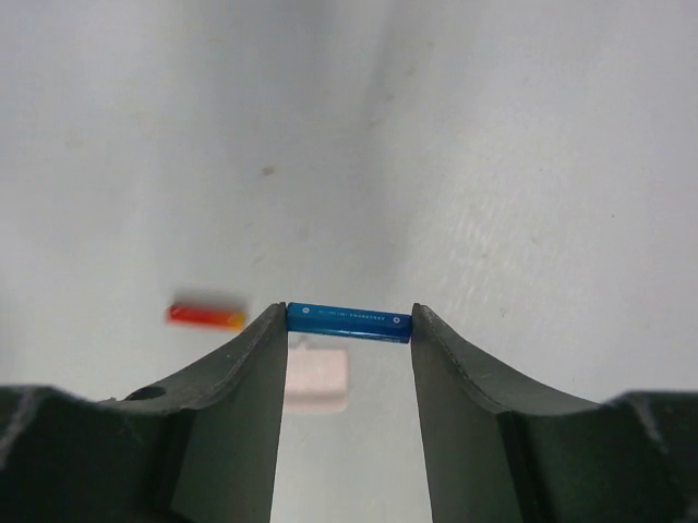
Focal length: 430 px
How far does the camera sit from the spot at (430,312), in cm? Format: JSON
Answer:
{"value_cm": 13.2}
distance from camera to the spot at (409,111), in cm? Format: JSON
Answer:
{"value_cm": 20.8}
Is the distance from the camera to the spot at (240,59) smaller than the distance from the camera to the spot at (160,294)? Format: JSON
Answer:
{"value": true}
